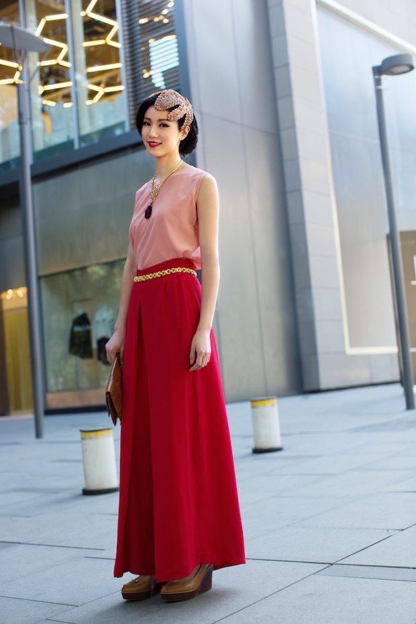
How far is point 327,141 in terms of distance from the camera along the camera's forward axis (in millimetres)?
20078

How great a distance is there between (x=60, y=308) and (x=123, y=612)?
1680 cm

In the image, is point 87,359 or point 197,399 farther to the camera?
point 87,359

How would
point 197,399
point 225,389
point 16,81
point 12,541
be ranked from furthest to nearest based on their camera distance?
1. point 16,81
2. point 225,389
3. point 12,541
4. point 197,399

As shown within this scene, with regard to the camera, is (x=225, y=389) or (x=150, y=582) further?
(x=225, y=389)

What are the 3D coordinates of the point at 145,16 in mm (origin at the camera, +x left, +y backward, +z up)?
(1421, -17781, 6696)

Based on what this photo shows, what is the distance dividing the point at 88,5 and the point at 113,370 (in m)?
17.8

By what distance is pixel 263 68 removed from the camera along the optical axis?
1911 centimetres

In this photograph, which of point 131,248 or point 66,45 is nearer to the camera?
point 131,248

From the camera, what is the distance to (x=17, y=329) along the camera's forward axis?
21.8 meters

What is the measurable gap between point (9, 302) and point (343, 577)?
1926 centimetres

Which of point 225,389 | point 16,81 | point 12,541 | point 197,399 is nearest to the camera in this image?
point 197,399

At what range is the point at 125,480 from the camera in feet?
11.1

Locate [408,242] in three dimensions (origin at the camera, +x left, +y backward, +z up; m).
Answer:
(-3.38, -13.21, 1.17)

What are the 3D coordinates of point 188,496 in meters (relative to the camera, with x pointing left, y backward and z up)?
(0.08, -3.29, -0.77)

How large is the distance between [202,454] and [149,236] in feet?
3.25

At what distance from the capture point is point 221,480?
337cm

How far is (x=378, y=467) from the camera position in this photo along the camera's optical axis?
6430 mm

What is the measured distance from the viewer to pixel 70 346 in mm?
19328

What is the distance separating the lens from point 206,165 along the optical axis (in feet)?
55.9

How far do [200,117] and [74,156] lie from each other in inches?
138

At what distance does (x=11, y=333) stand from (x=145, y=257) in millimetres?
19062

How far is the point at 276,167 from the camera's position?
1908cm
